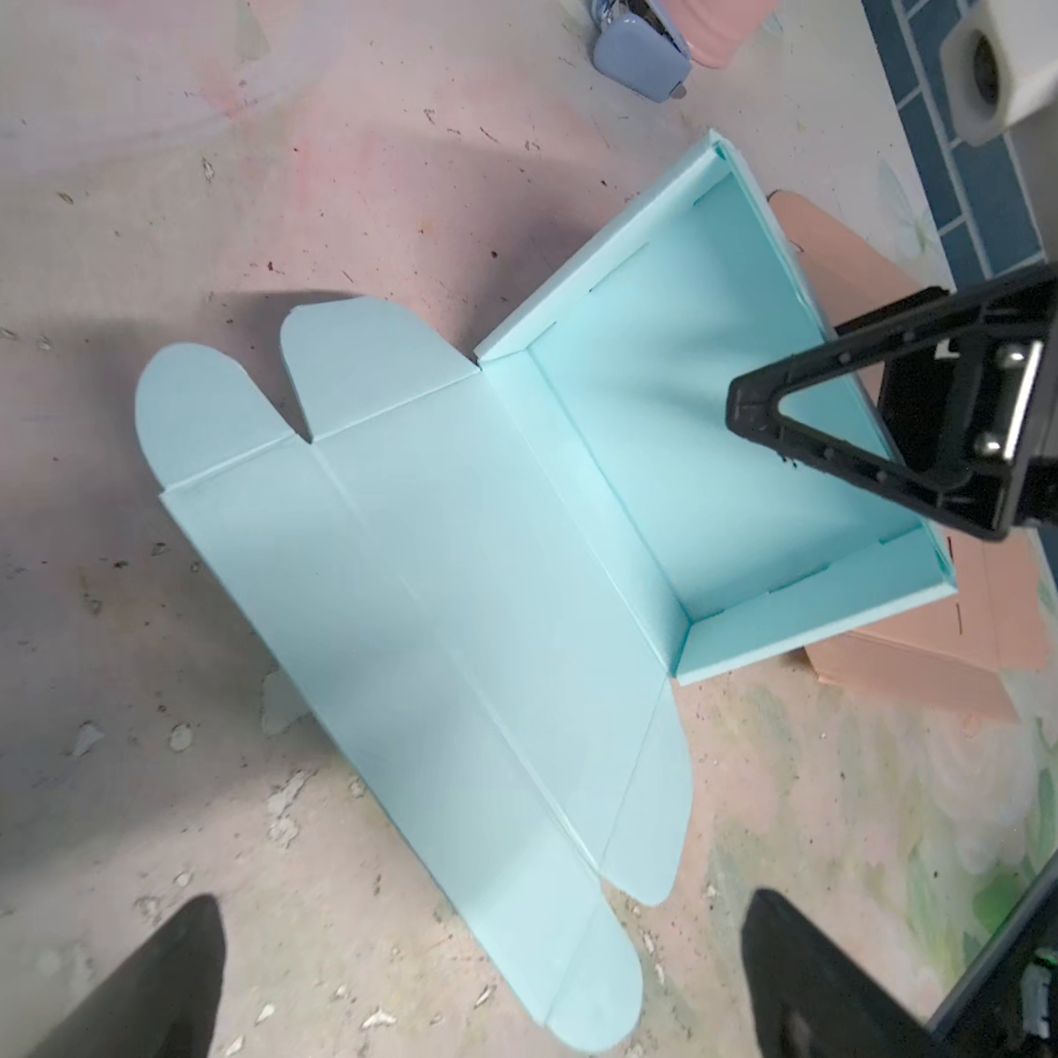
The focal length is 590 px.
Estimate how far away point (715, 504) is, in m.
0.240
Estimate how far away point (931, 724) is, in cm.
37.1
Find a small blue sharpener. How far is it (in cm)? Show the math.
Pixel: (638, 46)
Edges: (592, 51), (689, 51)
Size in the image = 689 - 592 = 97 px
Physical size ≈ 5.6 cm
Depth = focal length × physical size / size in the image = 590 × 5.6 / 97 = 34.1 cm
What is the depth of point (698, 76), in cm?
38.1
